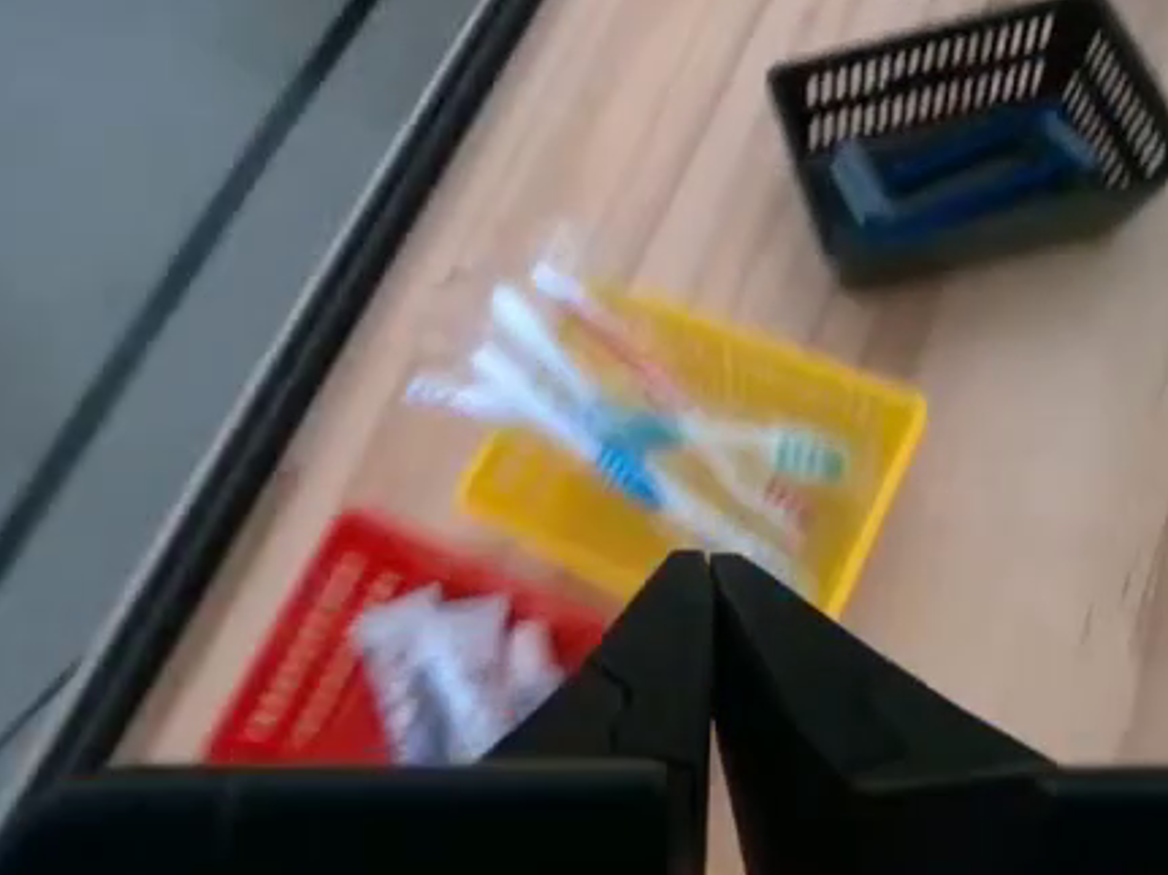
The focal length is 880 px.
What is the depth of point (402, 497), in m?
0.412
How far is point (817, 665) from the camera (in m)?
0.074
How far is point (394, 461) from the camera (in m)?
0.420
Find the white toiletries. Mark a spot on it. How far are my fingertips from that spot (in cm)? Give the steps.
Where the fingertips would meet: pixel (712, 601), depth ≈ 11.0 cm
White toiletries: pixel (443, 670), depth ≈ 35.2 cm
Forward = object depth - fingertip depth = 35.2 - 11.0 = 24.2 cm
Right of the fingertips ≈ -8.6 cm
Down from the fingertips ≈ 7.0 cm
Distance = √(forward² + right² + down²) = √(24.2² + (-8.6)² + 7.0²) = 26.6 cm
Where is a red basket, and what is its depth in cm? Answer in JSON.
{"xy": [285, 689], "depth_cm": 34.9}
